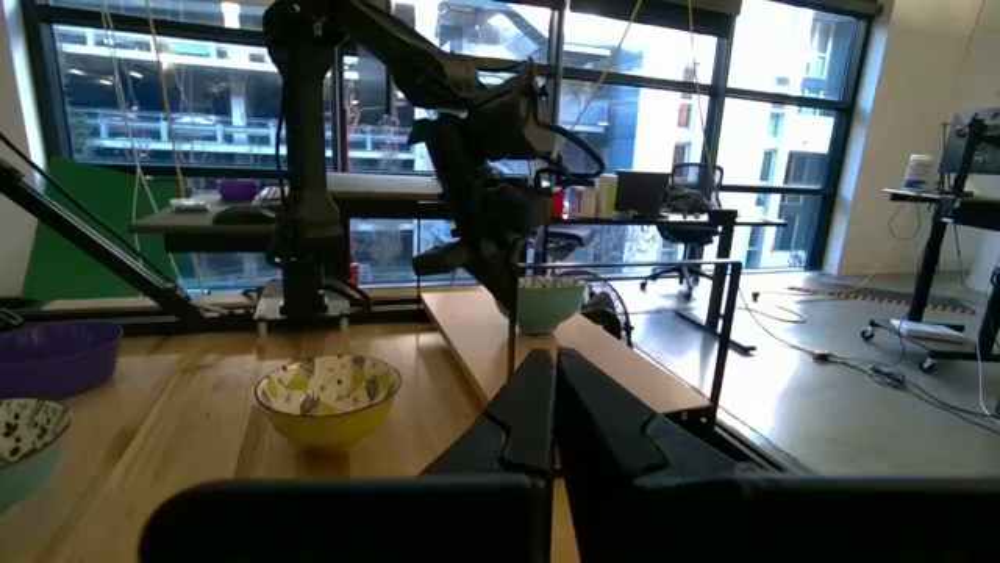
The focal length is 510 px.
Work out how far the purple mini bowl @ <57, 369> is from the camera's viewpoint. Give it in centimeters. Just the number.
47.9
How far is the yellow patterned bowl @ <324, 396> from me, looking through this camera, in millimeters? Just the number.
480
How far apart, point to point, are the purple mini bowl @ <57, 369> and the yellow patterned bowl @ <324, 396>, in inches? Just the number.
10.0
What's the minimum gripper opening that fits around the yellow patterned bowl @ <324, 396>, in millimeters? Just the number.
110
